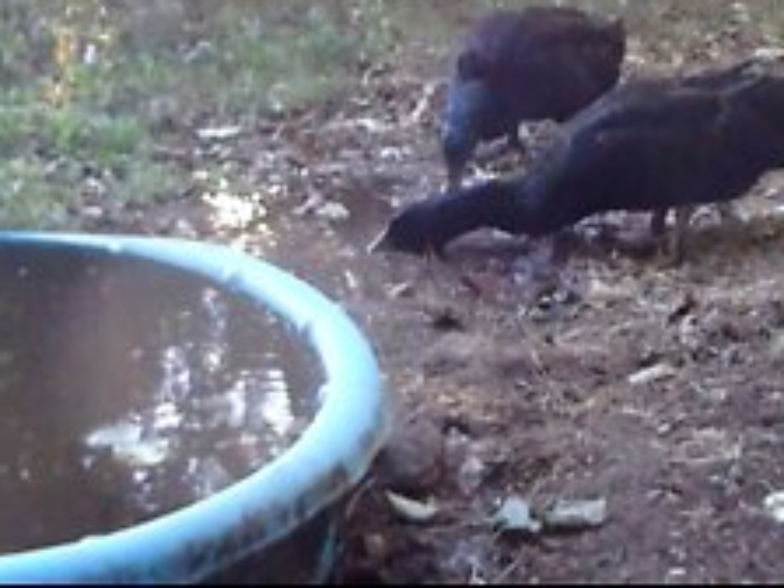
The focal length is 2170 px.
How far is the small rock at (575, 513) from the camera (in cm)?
280.4
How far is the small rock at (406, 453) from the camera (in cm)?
291.6
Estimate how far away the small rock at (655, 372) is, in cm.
341.8
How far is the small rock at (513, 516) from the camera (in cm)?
281.2
